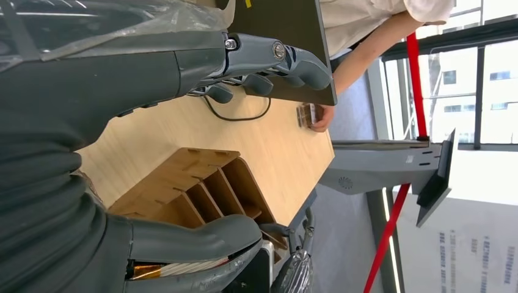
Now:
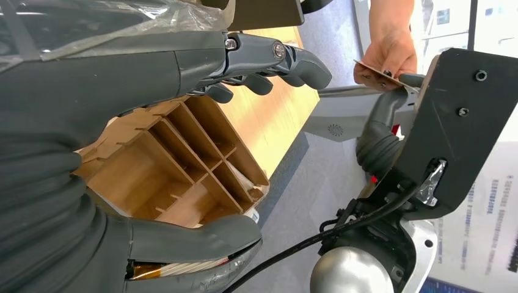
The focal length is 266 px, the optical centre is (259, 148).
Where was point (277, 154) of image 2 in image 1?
[292, 210]
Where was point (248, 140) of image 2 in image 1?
[266, 195]
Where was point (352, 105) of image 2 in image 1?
[363, 160]
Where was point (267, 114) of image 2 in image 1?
[285, 170]
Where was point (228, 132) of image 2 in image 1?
[256, 196]
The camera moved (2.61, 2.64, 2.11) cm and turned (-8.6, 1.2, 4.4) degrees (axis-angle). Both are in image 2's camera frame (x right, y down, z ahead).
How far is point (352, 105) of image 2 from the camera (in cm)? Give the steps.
Same point in image 1: (363, 160)
Lens distortion: small
With the camera's turn undone = (363, 160) rotated by (8.6, -1.2, -4.4) degrees = (356, 112)
Parallax in y = 112 − 105 = 7 px, too small to triangulate
Depth ≈ 113.8 cm
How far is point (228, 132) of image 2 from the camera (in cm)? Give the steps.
Same point in image 1: (256, 196)
Lens distortion: small
With the camera's turn undone = (256, 196) rotated by (8.6, -1.2, -4.4) degrees = (253, 156)
Parallax in x = 253 − 228 = 25 px
Pixels from centre = 253 − 259 = -6 px
Depth = (focal length × move right − pixels from centre × move ahead) ÷ parallax = (266 × 2.61 − (-6) × 2.11) ÷ 25 = (694.26 − (-12.66)) ÷ 25 = 706.92 ÷ 25 = 28.3 cm
